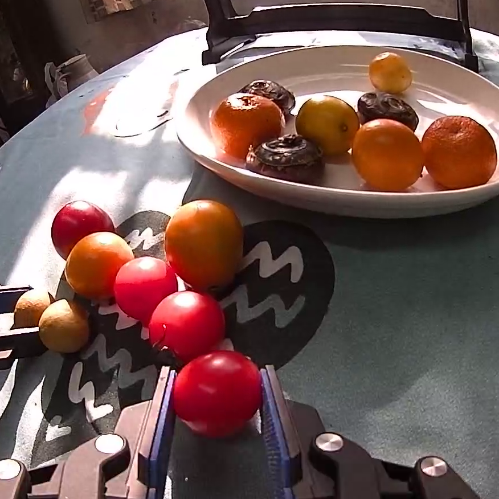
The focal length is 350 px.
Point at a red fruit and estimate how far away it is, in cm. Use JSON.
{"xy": [217, 389], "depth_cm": 10.6}
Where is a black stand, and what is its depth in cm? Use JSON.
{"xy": [330, 19], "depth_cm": 34.6}
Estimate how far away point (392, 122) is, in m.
0.15
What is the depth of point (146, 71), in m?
0.45
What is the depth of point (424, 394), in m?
0.11
